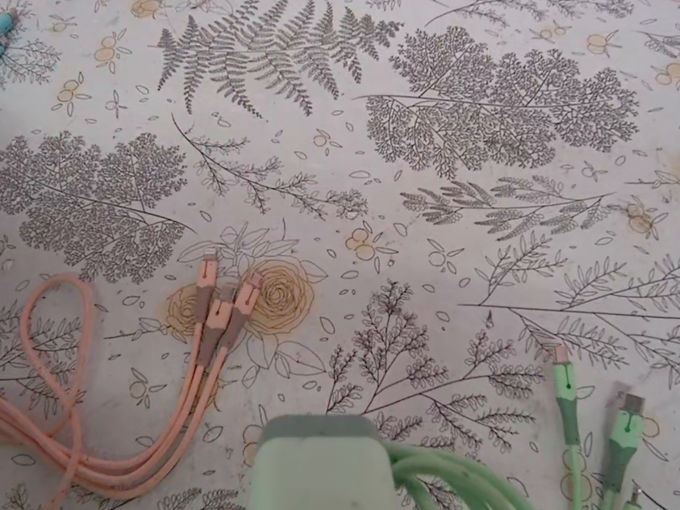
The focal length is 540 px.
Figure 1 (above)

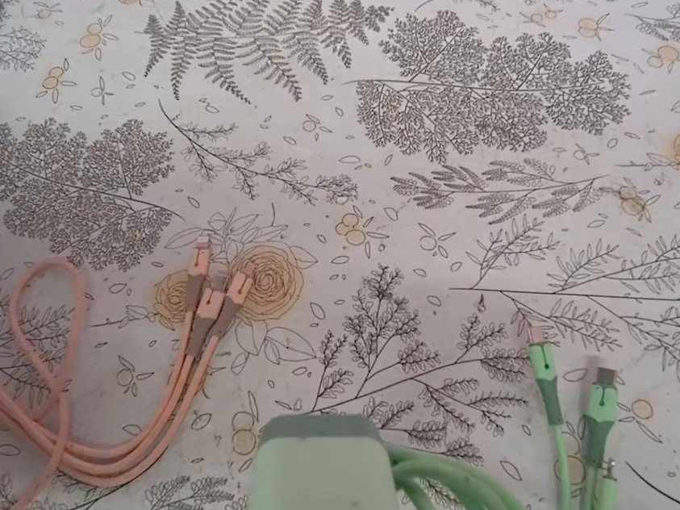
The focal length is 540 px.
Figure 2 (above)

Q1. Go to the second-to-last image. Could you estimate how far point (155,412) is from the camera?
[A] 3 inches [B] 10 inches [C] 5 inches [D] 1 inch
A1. [B] 10 inches

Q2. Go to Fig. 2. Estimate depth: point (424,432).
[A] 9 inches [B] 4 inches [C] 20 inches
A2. [A] 9 inches

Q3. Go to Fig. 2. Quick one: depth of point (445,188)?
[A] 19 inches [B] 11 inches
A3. [B] 11 inches

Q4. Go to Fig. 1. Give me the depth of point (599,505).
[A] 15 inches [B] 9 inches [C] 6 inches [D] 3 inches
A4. [B] 9 inches

